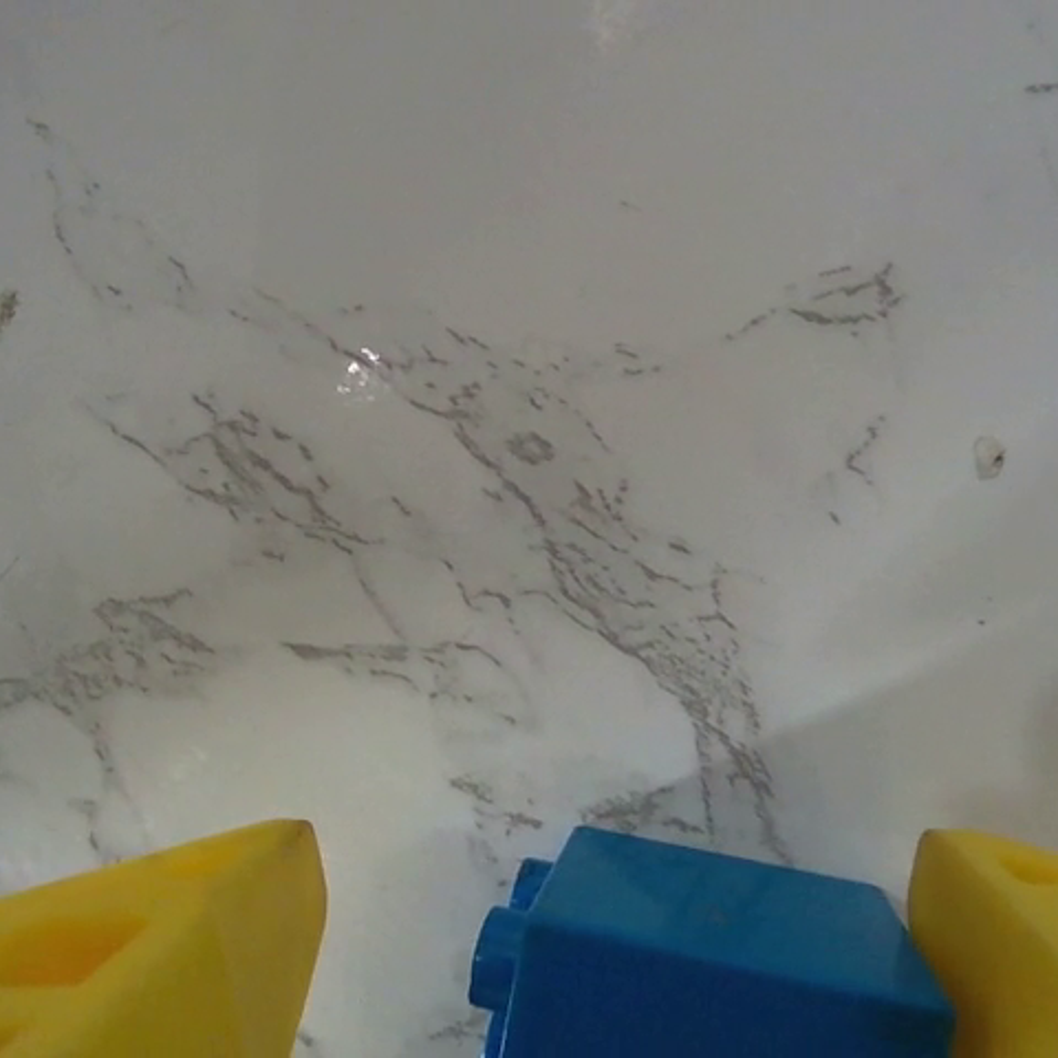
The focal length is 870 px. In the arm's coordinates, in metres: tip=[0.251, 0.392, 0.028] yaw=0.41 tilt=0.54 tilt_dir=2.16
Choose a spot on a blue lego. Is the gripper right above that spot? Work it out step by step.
Blue lego: at (713, 966)
Going straight down, the gripper lands at: (618, 870)
Offset right in the picture ≈ 0.010 m
Offset up in the picture ≈ -0.003 m
Picture right, in the arm's axes = (cos(yaw), sin(yaw)) = (cos(0.41), sin(0.41)) = (0.917, 0.399)
Picture up, in the arm's axes = (-sin(yaw), cos(yaw)) = (-0.399, 0.917)
Move = offset right × picture right + offset up × picture up = 0.010 × (0.917, 0.399) + (-0.003) × (-0.399, 0.917) = (0.010, 0.001) m
Goal = tip + move = (0.251, 0.392) + (0.010, 0.001) = (0.261, 0.393) m
Length of the move = √(0.010² + 0.001²) = 0.010 m
Lined up (within 0.02 m)? 0.010 < 0.02, so yes
